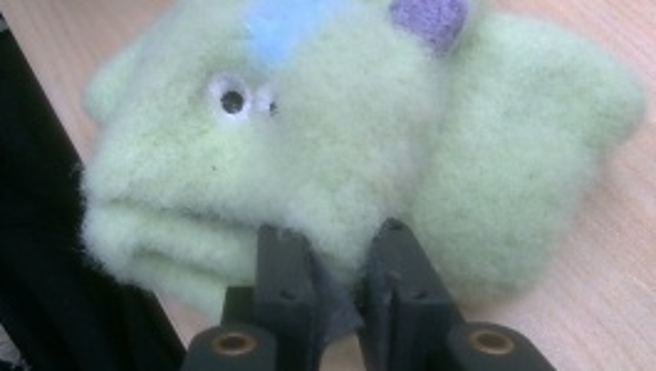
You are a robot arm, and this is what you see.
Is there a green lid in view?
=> no
which is nearer, point (308, 82) or point (288, 349)
=> point (288, 349)
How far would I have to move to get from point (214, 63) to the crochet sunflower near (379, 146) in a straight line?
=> I can't spot any crochet sunflower.
is there a plush toy here
=> yes
